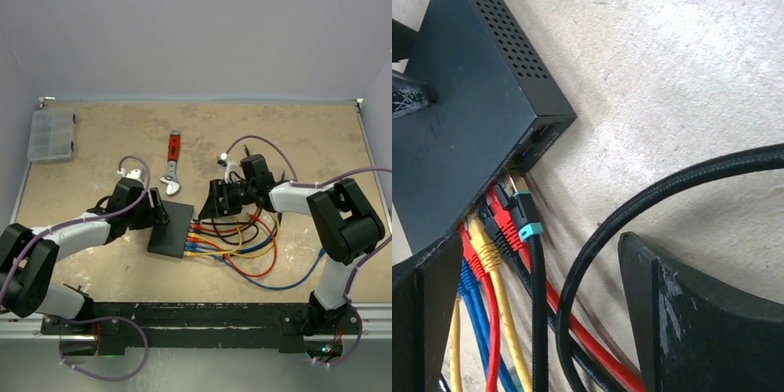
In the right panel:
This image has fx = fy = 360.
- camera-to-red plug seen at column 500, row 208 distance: 18cm
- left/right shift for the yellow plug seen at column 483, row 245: left: 3cm
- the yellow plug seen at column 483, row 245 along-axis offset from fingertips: 3cm
